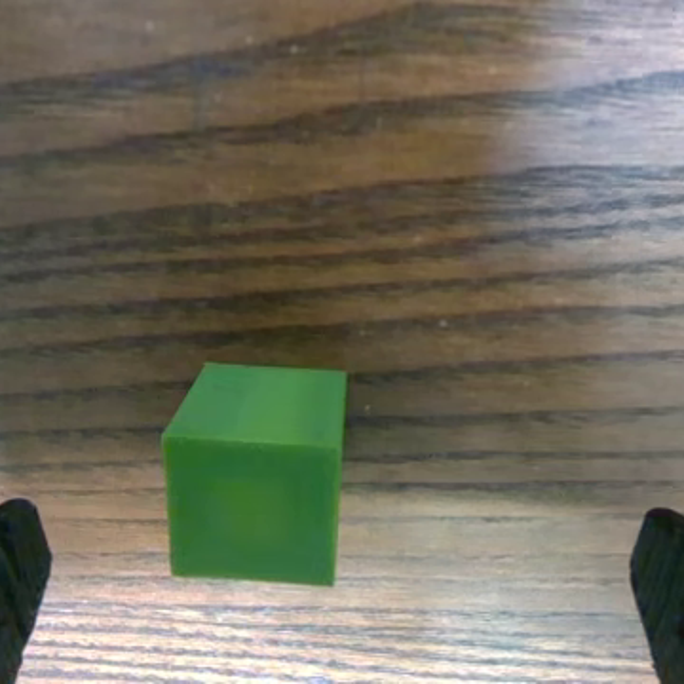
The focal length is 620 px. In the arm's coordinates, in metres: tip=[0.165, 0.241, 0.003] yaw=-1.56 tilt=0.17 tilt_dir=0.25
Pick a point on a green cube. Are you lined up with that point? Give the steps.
Green cube: at (251, 443)
Spot straight below the gripper: (337, 539)
Error right in the picture ≈ -0.013 m
Error up in the picture ≈ 0.019 m
Picture right, in the arm's axes = (cos(yaw), sin(yaw)) = (cos(-1.56), sin(-1.56)) = (0.011, -1.000)
Picture up, in the arm's axes = (-sin(yaw), cos(yaw)) = (1.000, 0.011)
Move = error right × picture right + error up × picture up = -0.013 × (0.011, -1.000) + 0.019 × (1.000, 0.011) = (0.019, 0.013) m
New position = tip + move = (0.165, 0.241) + (0.019, 0.013) = (0.184, 0.254) m
Distance to move = √(0.019² + 0.013²) = 0.023 m
Lined up (within 0.02 m)? 0.023 ≥ 0.02, so no
